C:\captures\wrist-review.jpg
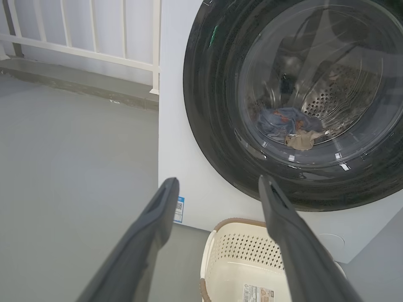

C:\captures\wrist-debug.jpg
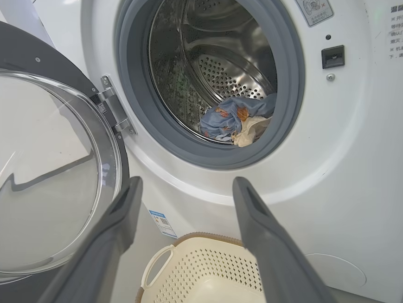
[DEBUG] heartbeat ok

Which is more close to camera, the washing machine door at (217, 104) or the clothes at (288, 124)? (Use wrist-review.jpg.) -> Of the clothes at (288, 124) and the washing machine door at (217, 104), the one nearer the lens is the washing machine door.
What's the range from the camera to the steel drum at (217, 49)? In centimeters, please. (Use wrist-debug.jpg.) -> The steel drum at (217, 49) lies at roughly 61.2 cm from the camera.
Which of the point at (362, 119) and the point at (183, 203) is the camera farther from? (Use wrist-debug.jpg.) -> Depth comparison of the point at (362, 119) and the point at (183, 203): the farther is the point at (183, 203).
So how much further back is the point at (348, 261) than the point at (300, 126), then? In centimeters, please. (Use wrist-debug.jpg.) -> Along the optical axis, the point at (348, 261) lies beyond the point at (300, 126) by 6.6 cm.
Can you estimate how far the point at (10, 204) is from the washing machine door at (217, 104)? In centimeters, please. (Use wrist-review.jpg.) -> A string stretched from the washing machine door at (217, 104) to the point at (10, 204) would measure 68.4 cm.
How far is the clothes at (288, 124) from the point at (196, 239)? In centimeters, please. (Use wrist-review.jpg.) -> The straight-line distance between the clothes at (288, 124) and the point at (196, 239) is 40.5 cm.
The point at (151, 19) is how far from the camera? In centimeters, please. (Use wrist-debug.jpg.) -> Along the camera's viewing axis, the point at (151, 19) is 37.4 cm out.
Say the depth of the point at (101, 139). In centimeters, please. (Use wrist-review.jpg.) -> The camera's distance to the point at (101, 139) comes out to 94.2 cm.
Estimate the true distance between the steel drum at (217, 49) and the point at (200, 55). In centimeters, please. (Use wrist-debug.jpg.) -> Taking depth into account, the steel drum at (217, 49) and the point at (200, 55) are 5.2 cm apart.
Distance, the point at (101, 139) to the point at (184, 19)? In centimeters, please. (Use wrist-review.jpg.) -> The estimated distance from the point at (184, 19) to the point at (101, 139) is 76.1 cm.
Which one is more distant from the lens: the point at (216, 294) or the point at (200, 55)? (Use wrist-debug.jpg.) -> Between the point at (216, 294) and the point at (200, 55), the greater distance from the camera belongs to the point at (200, 55).
